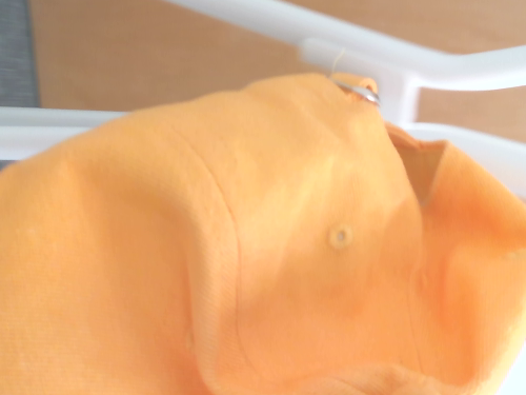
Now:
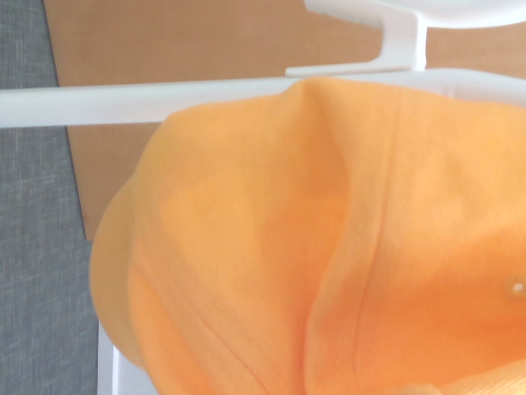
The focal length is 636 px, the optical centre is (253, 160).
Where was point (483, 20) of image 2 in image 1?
[474, 84]
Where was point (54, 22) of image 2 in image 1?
[37, 19]
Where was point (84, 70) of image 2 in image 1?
[66, 68]
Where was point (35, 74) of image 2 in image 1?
[15, 70]
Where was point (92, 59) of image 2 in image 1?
[74, 58]
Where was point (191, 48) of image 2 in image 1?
[176, 53]
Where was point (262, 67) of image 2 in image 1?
[245, 76]
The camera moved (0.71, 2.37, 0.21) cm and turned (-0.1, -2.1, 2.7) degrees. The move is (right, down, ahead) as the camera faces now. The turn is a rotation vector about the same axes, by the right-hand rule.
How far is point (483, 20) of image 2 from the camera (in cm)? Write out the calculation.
Same point in image 1: (474, 84)
Lens distortion: small
Without the rotation = (474, 84) rotated by (0.1, 2.1, -2.7) degrees = (497, 71)
Parallax in y = 71 - 20 = 51 px
Pixels from centre = 71 - 160 = -89 px
Depth = (focal length · move down - pixels from centre · move ahead) / parallax = (636 · 2.37 - (-89) · 0.21) / 51 = (1507.32 - (-18.69)) / 51 = 1526.01 / 51 = 29.9 cm
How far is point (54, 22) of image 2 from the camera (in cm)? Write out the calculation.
Same point in image 1: (37, 19)
Lens distortion: small
Without the rotation = (37, 19) rotated by (0.1, 2.1, -2.7) degrees = (56, 29)
Parallax in y = 29 - 22 = 7 px, too small to triangulate
Depth ≈ 214.1 cm
